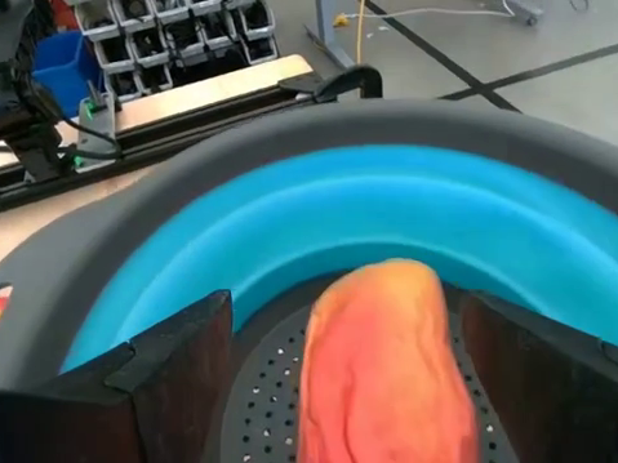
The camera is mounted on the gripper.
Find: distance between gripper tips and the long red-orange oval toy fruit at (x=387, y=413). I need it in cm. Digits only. 3
